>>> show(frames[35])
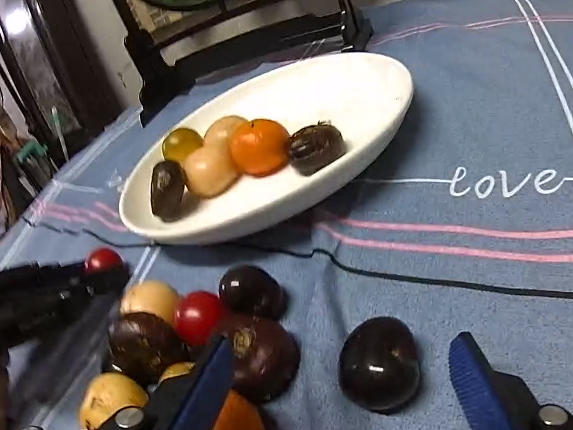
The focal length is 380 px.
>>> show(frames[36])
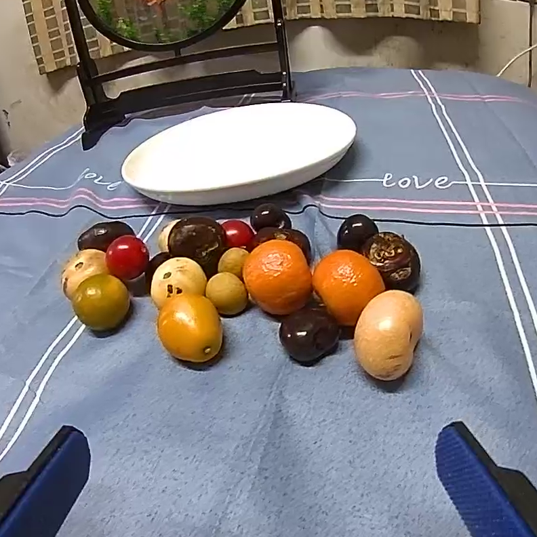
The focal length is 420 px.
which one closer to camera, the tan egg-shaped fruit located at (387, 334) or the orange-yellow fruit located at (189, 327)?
the tan egg-shaped fruit
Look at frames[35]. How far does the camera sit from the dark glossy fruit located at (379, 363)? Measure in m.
0.130 m
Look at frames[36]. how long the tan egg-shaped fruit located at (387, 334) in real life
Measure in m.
0.046 m
